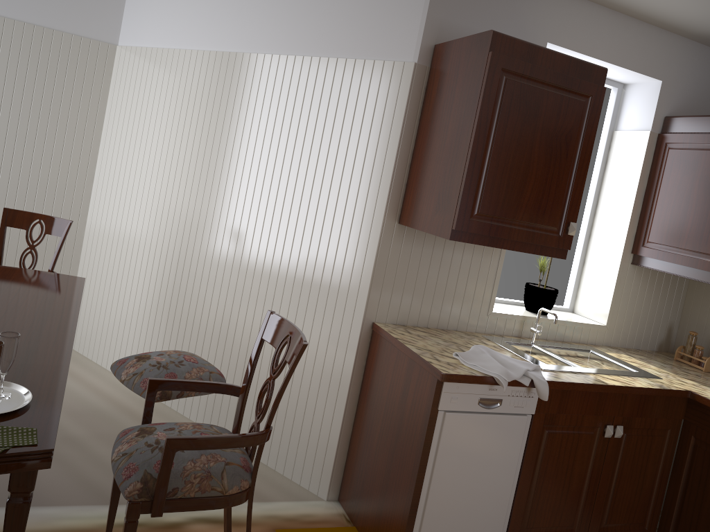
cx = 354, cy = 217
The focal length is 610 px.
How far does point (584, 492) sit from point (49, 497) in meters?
2.09

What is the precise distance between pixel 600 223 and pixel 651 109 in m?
0.64

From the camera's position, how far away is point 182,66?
3.47m

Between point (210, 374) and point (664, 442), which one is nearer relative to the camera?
point (210, 374)

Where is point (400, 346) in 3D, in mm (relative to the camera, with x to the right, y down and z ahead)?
(179, 511, 2413)

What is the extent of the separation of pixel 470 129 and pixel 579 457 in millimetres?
1373

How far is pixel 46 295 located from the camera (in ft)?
7.52

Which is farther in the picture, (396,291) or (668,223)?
(668,223)

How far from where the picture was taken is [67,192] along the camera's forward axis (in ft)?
12.7

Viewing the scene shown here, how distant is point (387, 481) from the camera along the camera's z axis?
7.71 ft

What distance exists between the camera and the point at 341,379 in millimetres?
2699

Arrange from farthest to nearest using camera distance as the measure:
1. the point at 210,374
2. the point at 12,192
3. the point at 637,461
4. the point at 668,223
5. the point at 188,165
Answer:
the point at 12,192 → the point at 188,165 → the point at 668,223 → the point at 637,461 → the point at 210,374

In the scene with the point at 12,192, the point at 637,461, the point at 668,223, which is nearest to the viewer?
the point at 637,461

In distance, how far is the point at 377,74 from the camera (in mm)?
2694

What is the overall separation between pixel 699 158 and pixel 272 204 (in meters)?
2.04

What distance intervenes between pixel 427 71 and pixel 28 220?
205cm

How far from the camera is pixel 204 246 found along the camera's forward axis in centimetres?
326

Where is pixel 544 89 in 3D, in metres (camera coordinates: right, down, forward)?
(0.71, -0.48, 2.31)

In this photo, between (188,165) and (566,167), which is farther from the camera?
(188,165)

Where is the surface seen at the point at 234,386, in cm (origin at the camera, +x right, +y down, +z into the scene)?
(-38, 54, 195)

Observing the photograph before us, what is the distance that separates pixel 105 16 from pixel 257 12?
1.25 metres

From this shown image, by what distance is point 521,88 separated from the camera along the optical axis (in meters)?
2.26

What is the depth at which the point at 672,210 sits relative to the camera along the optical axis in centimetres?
298
